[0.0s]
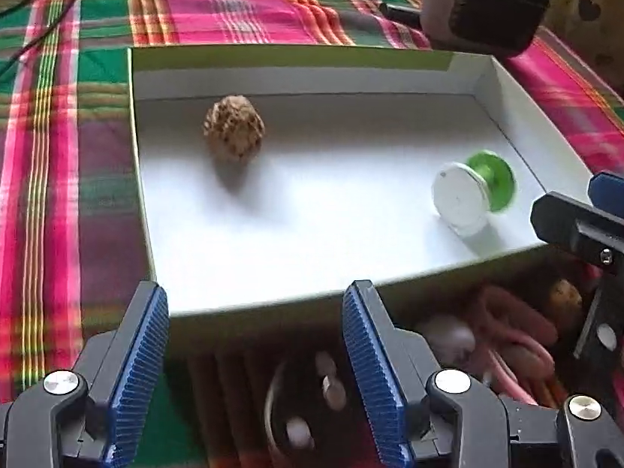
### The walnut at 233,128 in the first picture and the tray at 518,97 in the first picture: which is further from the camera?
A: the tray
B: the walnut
A

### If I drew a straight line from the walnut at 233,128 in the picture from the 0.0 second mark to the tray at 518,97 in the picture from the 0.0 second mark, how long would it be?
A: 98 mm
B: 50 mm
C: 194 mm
C

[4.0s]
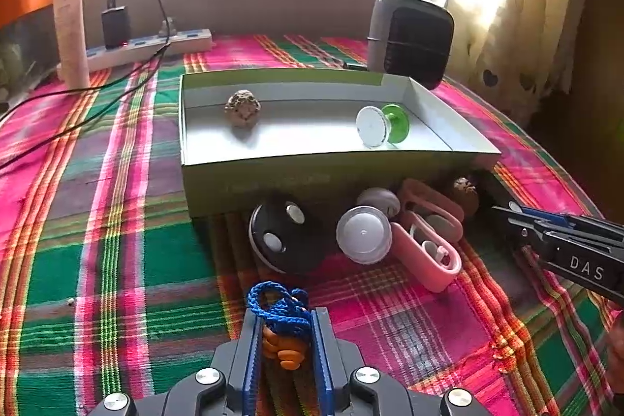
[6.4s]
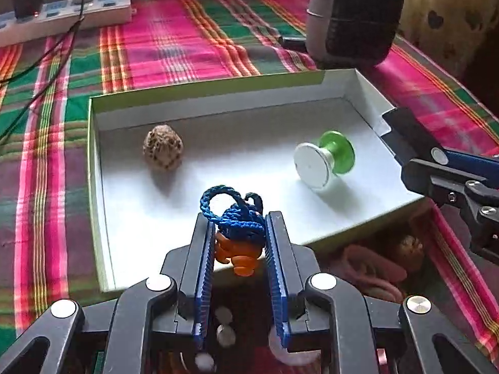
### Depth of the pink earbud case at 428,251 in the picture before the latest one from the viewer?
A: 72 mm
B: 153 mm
B

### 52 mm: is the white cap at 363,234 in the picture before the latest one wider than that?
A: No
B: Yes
A

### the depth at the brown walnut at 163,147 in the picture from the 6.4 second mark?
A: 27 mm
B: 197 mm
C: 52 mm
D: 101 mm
B

